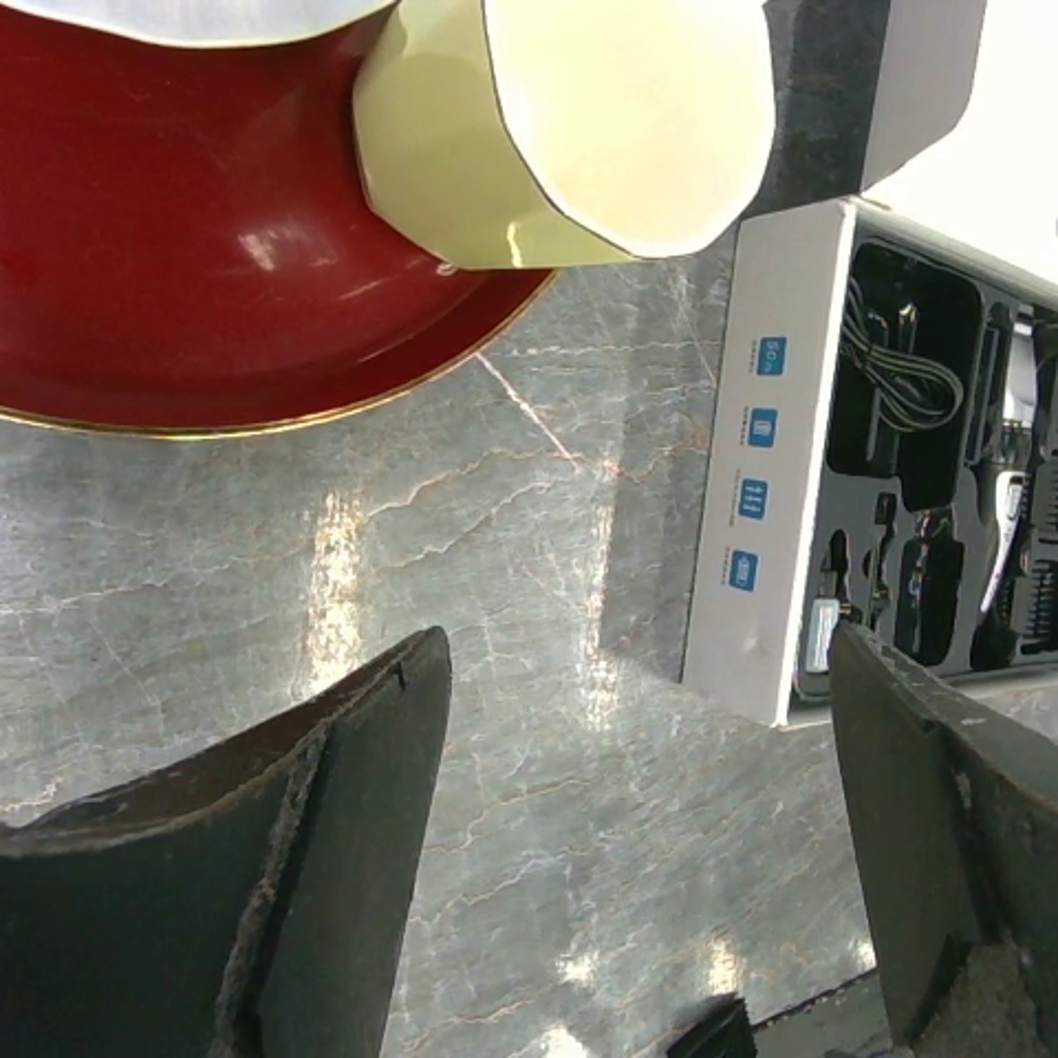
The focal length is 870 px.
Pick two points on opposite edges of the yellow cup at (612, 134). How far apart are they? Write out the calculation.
Real size ~ 11.0 cm
Endpoints: (358, 134), (772, 134)
Apparent size = 772 - 358 = 414 px
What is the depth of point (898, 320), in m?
0.403
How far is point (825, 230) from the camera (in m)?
0.328
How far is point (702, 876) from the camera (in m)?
0.418
